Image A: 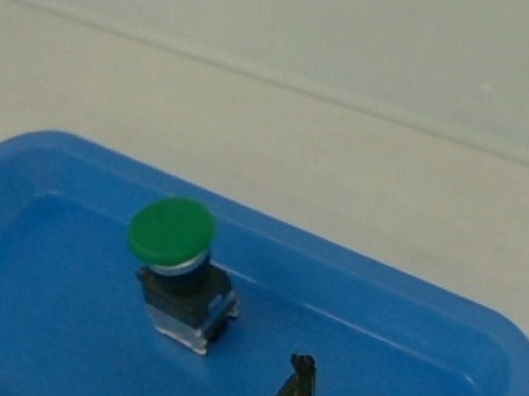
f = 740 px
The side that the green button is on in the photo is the left.
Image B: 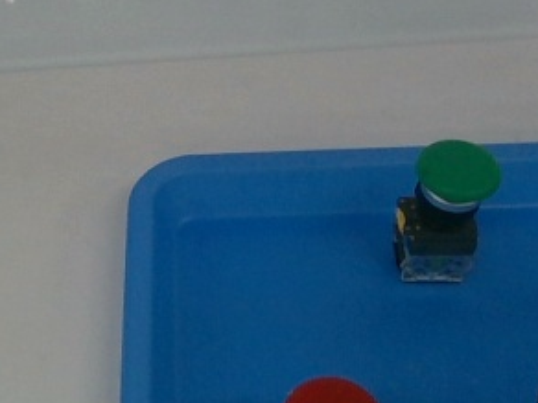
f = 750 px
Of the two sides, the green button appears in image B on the right.
